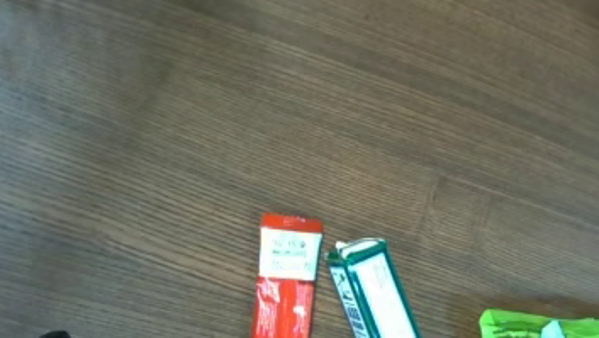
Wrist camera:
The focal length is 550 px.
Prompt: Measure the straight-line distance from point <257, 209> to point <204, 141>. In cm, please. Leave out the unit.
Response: 4.6

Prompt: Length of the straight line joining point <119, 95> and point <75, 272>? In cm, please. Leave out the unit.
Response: 9.1

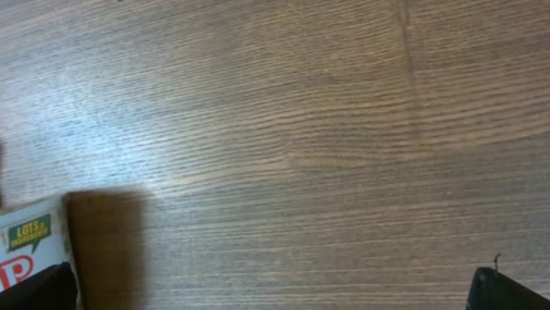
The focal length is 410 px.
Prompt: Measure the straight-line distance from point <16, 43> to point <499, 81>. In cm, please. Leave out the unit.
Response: 31.4

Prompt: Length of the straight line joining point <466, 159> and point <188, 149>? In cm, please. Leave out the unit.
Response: 16.2

